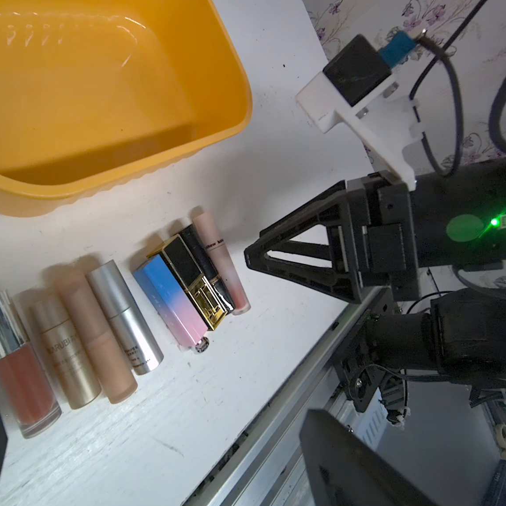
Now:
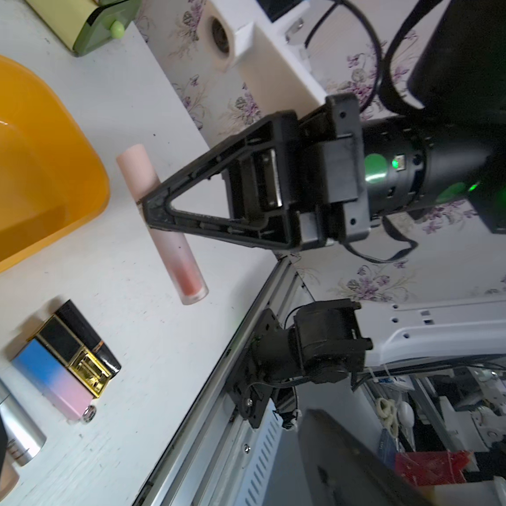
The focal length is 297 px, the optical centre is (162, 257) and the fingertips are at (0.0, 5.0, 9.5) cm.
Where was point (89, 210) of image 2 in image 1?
[224, 127]
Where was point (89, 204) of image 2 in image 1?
[223, 122]
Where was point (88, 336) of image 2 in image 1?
[206, 267]
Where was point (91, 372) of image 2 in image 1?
[208, 303]
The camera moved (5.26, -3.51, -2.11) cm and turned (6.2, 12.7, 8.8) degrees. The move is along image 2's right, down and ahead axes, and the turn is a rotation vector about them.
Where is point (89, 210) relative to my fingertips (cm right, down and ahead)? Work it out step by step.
Same point in image 1: (224, 127)
Lens distortion: small
Without the rotation = (224, 127) rotated by (-6.2, -12.7, -8.8) degrees = (139, 163)
Shift in x = 139 - 89 = 50 px
Pixels from centre = 139 - 162 = -23 px
Depth = (focal length * move right - pixels from centre * move ahead) / shift = (297 * 5.26 - (-23) * (-2.11)) / 50 = (1562.22 - 48.53) / 50 = 1513.69 / 50 = 30.3 cm
Right of the camera: about -7.4 cm
Down from the camera: about -4.5 cm
From the fingertips = (right, down, depth) - fingertips = (-7.4, -4.5, 30.3) - (0.0, 5.0, 9.5) = (-7.4, -9.5, 20.8) cm
Between the fingers? no
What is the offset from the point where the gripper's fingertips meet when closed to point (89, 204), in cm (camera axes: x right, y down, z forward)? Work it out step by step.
Same point in image 1: (223, 122)
Lens distortion: small
Without the rotation = (223, 122) rotated by (-6.2, -12.7, -8.8) degrees = (138, 158)
Shift in x = 138 - 89 = 49 px
Pixels from centre = 138 - 162 = -24 px
Depth = (focal length * move right - pixels from centre * move ahead) / shift = (297 * 5.26 - (-24) * (-2.11)) / 49 = (1562.22 - 50.64) / 49 = 1511.58 / 49 = 30.8 cm
Right of the camera: about -7.6 cm
Down from the camera: about -5.2 cm
From the fingertips = (right, down, depth) - fingertips = (-7.6, -5.2, 30.8) - (0.0, 5.0, 9.5) = (-7.6, -10.2, 21.3) cm
Between the fingers? no
